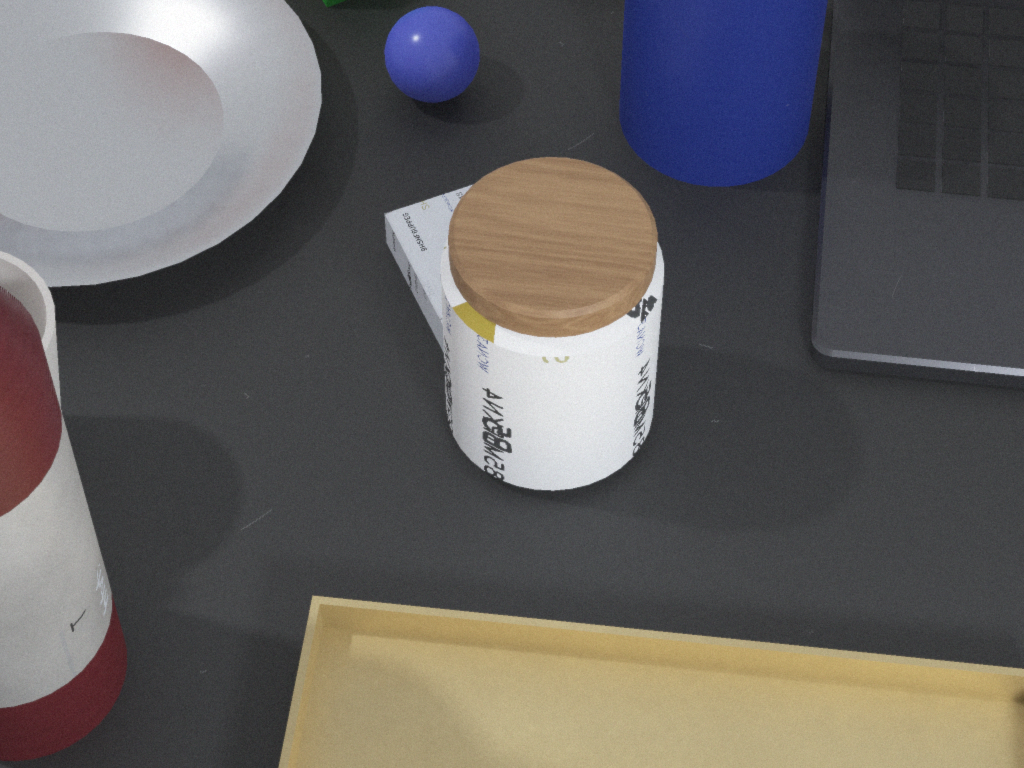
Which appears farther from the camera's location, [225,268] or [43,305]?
[225,268]

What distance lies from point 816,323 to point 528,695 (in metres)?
0.201

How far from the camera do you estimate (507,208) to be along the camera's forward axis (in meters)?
0.833

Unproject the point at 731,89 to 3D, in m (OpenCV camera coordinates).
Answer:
(0.089, -0.120, 0.938)

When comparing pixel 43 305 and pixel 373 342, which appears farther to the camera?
pixel 373 342

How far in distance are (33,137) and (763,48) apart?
1.043 ft

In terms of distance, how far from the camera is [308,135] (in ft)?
3.197

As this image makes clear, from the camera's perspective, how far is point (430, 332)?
0.941m

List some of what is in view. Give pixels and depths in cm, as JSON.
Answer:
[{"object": "jar", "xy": [551, 322], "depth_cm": 80.8}]

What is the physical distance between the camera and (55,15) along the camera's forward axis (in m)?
1.036

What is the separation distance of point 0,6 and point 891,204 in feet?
1.326

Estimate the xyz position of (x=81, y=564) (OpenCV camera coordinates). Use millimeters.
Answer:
(-144, 60, 770)

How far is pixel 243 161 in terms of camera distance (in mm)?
982

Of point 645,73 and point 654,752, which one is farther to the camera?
point 645,73

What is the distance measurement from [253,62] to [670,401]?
249 millimetres

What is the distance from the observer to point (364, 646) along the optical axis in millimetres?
852

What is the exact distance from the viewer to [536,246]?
0.823 m

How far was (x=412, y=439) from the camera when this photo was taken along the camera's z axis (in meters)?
0.910
